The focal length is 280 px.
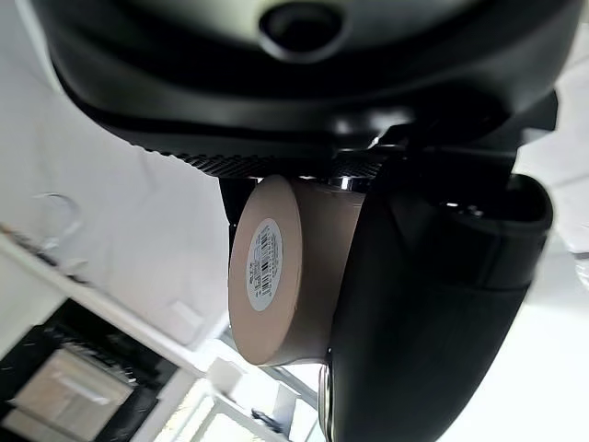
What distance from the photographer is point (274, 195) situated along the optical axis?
8.6cm

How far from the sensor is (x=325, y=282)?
0.242 feet

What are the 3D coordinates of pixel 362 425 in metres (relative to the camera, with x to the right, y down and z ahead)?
(0.013, 0.047, 0.066)

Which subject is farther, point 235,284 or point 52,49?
point 235,284

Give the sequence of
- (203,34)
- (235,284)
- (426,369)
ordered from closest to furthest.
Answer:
(203,34)
(426,369)
(235,284)

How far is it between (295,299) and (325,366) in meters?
0.024

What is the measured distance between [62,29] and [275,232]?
0.059 meters

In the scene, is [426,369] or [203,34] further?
[426,369]

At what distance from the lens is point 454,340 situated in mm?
60

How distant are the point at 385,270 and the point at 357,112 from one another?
0.033 metres

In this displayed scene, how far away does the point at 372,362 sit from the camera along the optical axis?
64 mm

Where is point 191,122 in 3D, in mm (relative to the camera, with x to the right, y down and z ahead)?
(-23, -21, 54)

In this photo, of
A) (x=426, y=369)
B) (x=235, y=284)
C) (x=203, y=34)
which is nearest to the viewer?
(x=203, y=34)

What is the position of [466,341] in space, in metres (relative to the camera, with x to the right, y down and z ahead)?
(0.034, 0.024, 0.060)

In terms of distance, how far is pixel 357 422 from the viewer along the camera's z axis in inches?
2.63

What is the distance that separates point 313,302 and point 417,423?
0.036 metres

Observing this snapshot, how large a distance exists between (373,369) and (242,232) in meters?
0.062

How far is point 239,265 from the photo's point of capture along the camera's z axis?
100 millimetres

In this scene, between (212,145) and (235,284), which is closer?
(212,145)

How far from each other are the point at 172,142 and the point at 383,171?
0.047 m

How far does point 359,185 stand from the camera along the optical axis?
0.091 metres

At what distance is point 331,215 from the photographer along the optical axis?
78mm

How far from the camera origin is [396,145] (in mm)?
61
